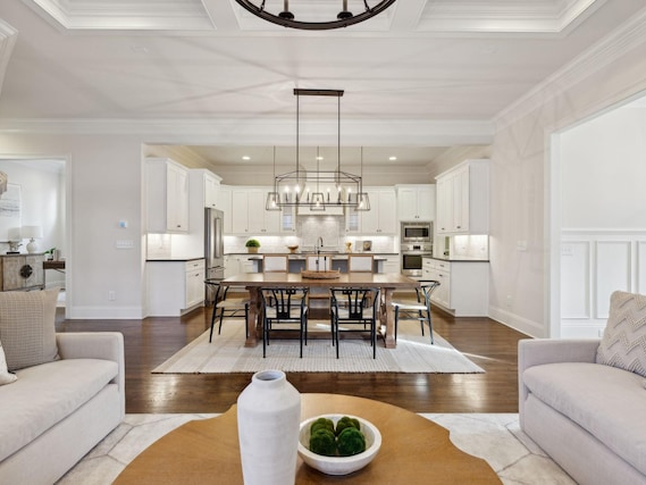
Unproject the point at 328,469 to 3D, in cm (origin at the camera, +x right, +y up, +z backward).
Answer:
(2, -69, -109)

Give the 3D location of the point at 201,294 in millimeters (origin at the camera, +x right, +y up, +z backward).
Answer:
(-2130, -917, -6333)

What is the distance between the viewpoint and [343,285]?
3619 mm

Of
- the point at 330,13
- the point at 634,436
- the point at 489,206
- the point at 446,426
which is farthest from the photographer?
the point at 489,206

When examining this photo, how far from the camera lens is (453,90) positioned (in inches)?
165

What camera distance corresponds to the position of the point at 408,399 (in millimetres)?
2639

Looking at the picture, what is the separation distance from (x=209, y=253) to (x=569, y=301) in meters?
5.50

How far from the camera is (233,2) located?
2736 mm

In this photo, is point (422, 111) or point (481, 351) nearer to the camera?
point (481, 351)

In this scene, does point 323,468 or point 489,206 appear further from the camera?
point 489,206

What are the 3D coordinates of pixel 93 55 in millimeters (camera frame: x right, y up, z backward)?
(-2186, 1785, -3451)

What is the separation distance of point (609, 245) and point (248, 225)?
6635 mm

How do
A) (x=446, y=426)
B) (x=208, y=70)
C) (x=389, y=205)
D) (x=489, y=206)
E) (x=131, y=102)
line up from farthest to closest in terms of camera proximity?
(x=389, y=205)
(x=489, y=206)
(x=131, y=102)
(x=208, y=70)
(x=446, y=426)

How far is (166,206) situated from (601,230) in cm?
586

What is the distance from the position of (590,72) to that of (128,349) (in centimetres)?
540

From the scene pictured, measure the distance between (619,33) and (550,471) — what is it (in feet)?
11.0

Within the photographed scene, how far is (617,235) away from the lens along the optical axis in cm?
411

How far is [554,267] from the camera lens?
3.99 meters

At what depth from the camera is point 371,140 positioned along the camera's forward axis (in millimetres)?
5338

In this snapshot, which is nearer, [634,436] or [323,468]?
[323,468]

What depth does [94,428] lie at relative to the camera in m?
1.96

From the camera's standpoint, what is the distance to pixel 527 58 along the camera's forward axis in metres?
3.45

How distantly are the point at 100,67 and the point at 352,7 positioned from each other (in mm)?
2649
